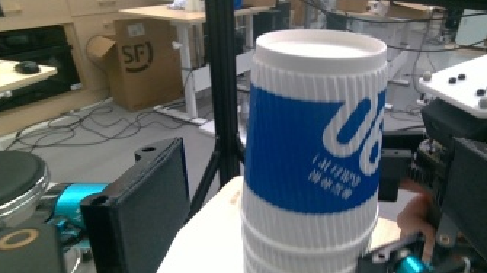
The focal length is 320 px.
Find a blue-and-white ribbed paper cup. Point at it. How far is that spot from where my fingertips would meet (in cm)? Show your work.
Where the fingertips would meet: pixel (313, 171), depth ≈ 11.4 cm
Blue-and-white ribbed paper cup: pixel (319, 67), depth ≈ 11.4 cm
Forward = object depth - fingertip depth = 11.4 - 11.4 = 0.0 cm
Right of the fingertips ≈ 0.2 cm
Down from the fingertips ≈ -3.8 cm
Total distance = √(forward² + right² + down²) = √(0.0² + 0.2² + (-3.8)²) = 3.8 cm
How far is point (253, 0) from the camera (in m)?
2.363
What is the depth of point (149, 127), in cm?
220.3
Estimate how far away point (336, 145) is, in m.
0.128
